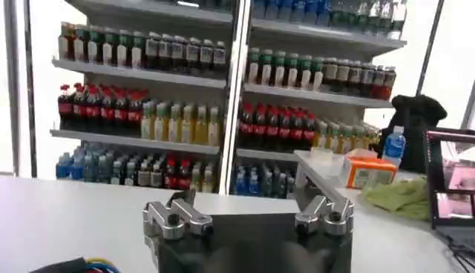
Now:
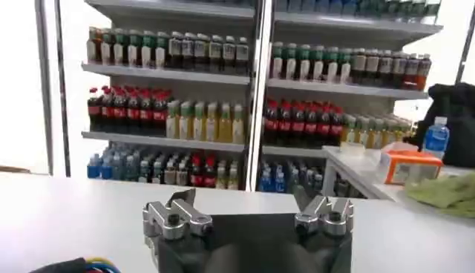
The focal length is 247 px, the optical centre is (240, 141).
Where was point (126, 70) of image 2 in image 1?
[101, 69]
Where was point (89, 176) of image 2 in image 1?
[58, 176]
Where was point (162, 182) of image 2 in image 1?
[135, 183]
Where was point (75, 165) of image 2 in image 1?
[42, 164]
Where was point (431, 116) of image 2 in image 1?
[392, 125]
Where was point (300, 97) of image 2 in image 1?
[275, 102]
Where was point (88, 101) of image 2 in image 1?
[59, 98]
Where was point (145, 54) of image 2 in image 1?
[120, 53]
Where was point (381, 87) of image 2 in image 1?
[351, 95]
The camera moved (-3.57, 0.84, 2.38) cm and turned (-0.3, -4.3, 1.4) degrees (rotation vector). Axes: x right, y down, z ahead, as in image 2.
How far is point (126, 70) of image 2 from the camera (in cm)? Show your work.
Same point in image 1: (101, 69)
Lens distortion: small
Without the rotation = (101, 69) rotated by (0.3, 4.3, -1.4) degrees = (123, 73)
Shift in x = 123 − 126 = -3 px, too small to triangulate
Depth by eye ≈ 126.5 cm
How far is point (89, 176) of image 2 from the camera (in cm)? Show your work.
Same point in image 1: (58, 176)
Lens distortion: small
Without the rotation = (58, 176) rotated by (0.3, 4.3, -1.4) degrees = (86, 177)
Shift in x = 86 − 89 = -3 px, too small to triangulate
Depth by eye ≈ 136.4 cm
